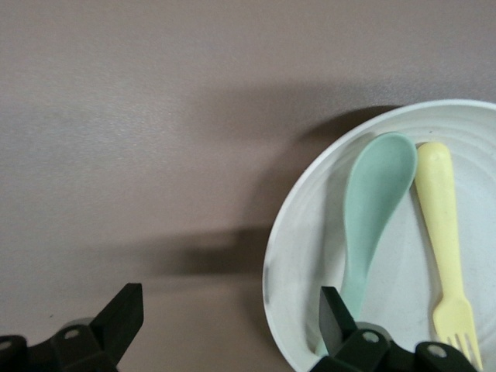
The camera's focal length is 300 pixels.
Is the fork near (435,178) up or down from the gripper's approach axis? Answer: up
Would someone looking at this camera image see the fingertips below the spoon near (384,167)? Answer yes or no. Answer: yes
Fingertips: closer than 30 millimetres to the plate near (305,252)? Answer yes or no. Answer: no
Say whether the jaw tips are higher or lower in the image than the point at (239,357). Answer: higher
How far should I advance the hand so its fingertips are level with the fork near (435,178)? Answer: 20 millimetres
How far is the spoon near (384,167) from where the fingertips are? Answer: 114 millimetres
